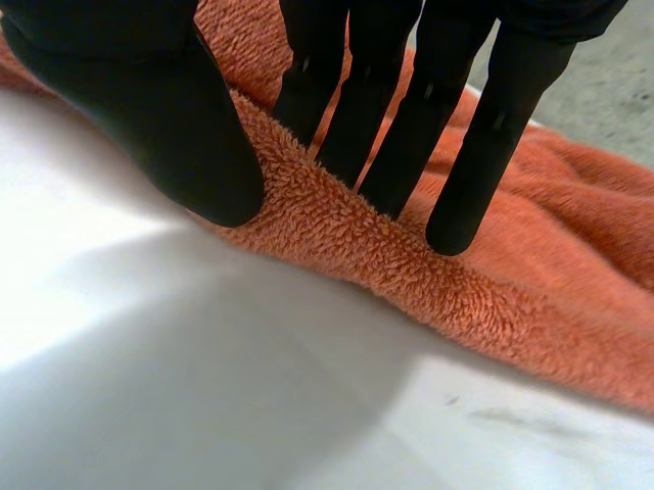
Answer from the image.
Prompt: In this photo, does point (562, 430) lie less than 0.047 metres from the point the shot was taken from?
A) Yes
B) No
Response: B

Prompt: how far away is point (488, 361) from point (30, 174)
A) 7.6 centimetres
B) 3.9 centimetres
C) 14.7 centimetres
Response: C

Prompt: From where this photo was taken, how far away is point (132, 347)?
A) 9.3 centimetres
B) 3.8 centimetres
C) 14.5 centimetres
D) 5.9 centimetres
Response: A

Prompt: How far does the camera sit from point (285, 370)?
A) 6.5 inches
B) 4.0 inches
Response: B

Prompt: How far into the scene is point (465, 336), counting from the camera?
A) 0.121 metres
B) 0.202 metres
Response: A

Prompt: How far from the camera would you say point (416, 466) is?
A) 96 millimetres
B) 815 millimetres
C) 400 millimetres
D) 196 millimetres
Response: A

